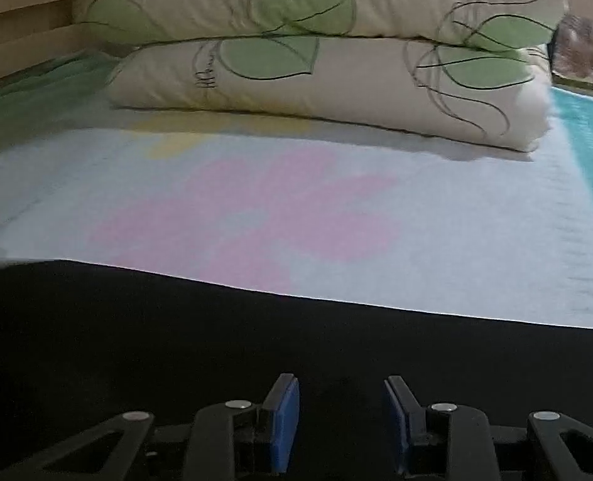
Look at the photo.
Input: Let me know the depth of the point at (365,140). In centimetres, please. Digits only.
Output: 51.1
Input: i need the depth for the point at (21,179)
In centimetres, please. Digits only.
Output: 45.2
Input: Please tell me whether the point at (201,222) or the point at (18,192) is farther from the camera.
Output: point at (18,192)
Input: At what distance from the camera does the point at (433,330) appear (centimetres)? Digits only.
Output: 23.8
Input: depth from camera for the point at (29,229)
In centimetres, please. Digits only.
Output: 35.9
Input: camera to the point at (307,156) distance pls
In centimetres, please. Digits only.
Output: 46.8
